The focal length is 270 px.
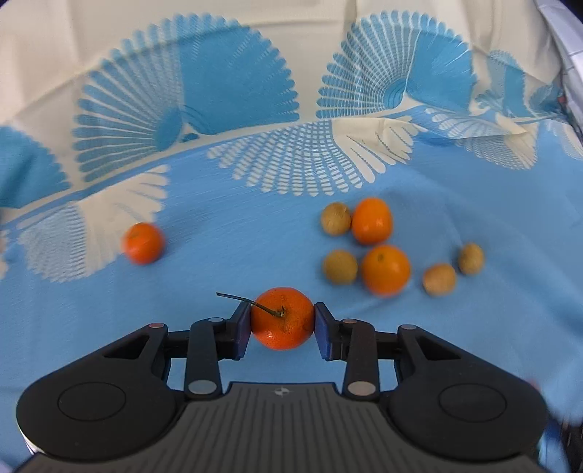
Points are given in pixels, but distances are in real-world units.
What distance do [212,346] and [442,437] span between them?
71 mm

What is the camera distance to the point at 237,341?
97mm

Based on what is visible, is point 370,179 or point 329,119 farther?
point 329,119

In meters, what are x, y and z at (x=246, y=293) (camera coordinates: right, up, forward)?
(-0.030, -0.039, 0.209)

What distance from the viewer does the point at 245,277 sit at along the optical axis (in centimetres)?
21.6

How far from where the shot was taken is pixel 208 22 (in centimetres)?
20.0

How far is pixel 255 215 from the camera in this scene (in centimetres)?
24.8

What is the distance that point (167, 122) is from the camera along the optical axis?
0.261 metres

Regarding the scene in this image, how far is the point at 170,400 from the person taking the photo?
53 millimetres

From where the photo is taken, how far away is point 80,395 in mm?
46

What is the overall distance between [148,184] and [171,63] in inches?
5.26

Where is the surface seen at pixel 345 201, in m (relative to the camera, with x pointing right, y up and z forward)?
(0.058, 0.040, 0.248)

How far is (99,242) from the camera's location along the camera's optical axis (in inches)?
9.45

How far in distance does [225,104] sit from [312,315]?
249 mm

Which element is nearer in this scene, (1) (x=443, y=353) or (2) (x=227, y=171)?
(1) (x=443, y=353)

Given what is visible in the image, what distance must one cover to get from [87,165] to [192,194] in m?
0.147

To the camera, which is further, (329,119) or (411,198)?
(329,119)

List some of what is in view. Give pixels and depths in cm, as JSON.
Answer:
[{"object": "lone mandarin", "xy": [142, 242], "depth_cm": 21.3}, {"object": "stemmed orange mandarin", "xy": [282, 329], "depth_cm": 12.7}]
